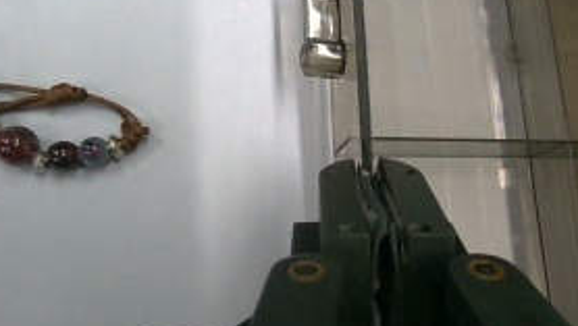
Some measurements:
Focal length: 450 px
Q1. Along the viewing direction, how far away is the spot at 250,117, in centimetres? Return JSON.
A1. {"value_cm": 13.7}

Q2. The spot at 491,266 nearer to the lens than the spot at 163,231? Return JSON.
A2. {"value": true}

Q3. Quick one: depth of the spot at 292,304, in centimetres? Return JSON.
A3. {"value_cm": 6.1}

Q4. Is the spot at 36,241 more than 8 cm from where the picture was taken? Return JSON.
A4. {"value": true}

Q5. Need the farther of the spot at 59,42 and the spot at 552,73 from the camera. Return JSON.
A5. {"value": "spot at 552,73"}

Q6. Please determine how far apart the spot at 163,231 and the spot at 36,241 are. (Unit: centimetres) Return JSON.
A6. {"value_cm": 3.1}

